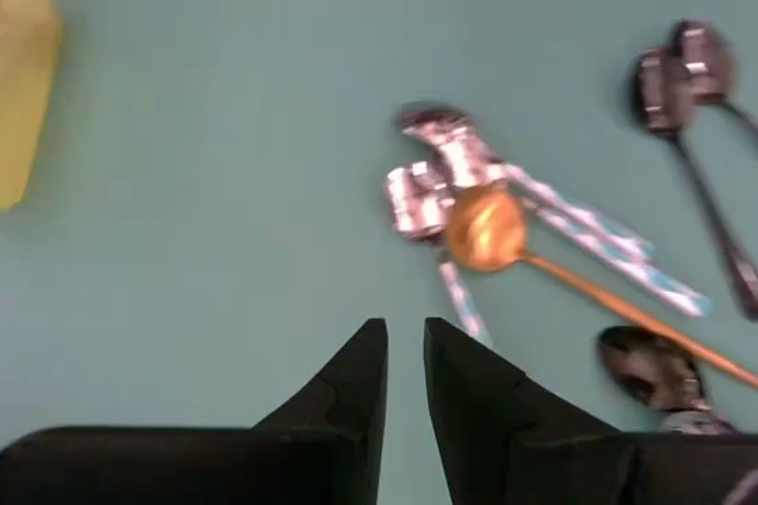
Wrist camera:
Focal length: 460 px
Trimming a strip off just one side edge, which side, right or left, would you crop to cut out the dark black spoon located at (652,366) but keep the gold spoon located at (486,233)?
right
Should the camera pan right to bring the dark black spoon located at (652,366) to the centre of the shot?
yes
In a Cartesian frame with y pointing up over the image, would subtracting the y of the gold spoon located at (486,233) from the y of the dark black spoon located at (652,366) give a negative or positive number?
negative
